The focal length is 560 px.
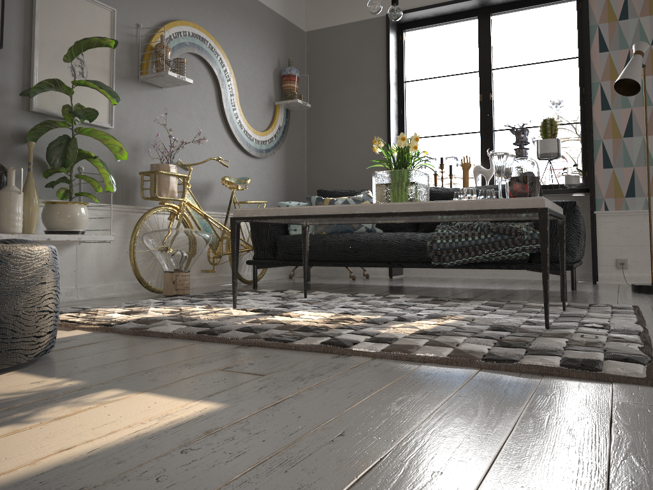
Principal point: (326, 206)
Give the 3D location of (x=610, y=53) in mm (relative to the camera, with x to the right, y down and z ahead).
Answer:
(2368, -1276, 4703)

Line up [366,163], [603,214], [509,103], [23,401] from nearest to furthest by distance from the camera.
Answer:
1. [23,401]
2. [603,214]
3. [366,163]
4. [509,103]

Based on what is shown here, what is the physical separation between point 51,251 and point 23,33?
82.4 inches

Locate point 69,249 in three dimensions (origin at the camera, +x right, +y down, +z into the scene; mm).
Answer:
(-1548, 258, 3403)

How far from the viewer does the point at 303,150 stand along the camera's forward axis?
5969 mm

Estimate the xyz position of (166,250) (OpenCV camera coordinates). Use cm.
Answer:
(-98, 27, 347)

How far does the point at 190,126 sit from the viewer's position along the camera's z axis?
4.40m

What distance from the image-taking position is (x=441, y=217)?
269 cm

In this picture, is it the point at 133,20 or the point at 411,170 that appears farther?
the point at 133,20

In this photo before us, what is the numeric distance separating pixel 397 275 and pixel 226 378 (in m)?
4.27

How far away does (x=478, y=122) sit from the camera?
1421 inches

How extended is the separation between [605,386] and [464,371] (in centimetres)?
33

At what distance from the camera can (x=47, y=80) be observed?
304 cm

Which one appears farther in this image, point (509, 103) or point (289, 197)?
point (509, 103)

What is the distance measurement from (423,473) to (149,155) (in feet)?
11.0

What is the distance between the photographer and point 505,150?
35.2 meters

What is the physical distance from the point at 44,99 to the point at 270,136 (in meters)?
2.35

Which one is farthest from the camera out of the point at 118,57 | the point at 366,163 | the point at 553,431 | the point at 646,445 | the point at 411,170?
the point at 366,163

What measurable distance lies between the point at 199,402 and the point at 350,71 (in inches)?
196

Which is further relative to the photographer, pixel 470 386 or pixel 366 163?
pixel 366 163

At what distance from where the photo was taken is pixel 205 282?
4.48 metres

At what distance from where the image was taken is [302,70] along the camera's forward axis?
6.02m

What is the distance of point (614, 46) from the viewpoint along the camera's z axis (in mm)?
4694
